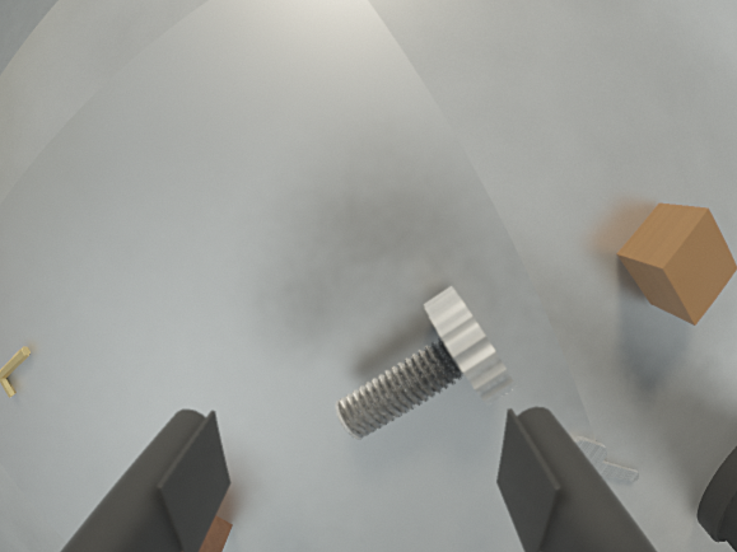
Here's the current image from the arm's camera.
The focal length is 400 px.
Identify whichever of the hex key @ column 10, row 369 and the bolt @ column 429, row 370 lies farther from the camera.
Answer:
the hex key
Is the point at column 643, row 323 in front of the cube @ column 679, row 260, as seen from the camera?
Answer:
no
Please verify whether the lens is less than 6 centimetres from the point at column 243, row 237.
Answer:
no
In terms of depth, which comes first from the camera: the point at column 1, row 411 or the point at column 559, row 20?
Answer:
the point at column 559, row 20
